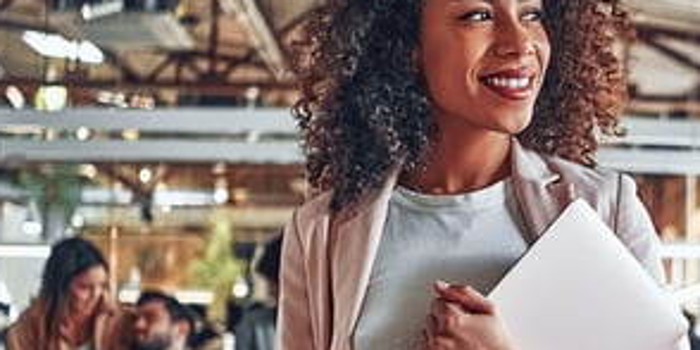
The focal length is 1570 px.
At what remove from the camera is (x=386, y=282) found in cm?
116

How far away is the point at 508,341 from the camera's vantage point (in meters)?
1.05

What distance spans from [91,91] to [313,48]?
34.2 feet

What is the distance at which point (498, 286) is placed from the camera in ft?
3.57

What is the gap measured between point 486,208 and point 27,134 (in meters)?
7.26

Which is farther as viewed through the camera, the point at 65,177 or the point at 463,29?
the point at 65,177

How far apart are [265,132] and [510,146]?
20.6 feet

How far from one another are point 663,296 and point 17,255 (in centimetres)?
953

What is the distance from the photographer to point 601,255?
1.10 metres

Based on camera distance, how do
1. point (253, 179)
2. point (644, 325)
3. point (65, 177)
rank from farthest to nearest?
point (253, 179), point (65, 177), point (644, 325)

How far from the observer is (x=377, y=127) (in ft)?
3.94

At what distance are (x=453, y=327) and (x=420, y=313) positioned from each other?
0.33 feet

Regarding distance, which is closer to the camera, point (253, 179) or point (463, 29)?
point (463, 29)

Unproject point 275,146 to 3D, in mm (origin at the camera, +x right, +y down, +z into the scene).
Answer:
(-404, -154, 8503)

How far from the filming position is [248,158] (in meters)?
8.40

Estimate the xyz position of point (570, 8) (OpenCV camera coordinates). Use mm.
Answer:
(174, -131, 1232)

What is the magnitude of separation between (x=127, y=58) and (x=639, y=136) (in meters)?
7.46

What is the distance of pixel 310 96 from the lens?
51.9 inches

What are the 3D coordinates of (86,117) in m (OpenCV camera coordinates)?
(-1.16, -0.25, 7.02)

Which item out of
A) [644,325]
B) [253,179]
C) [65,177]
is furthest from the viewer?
[253,179]

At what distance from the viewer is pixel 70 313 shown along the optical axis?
4.96 metres

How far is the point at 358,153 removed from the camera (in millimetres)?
1214

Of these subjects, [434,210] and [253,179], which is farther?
[253,179]
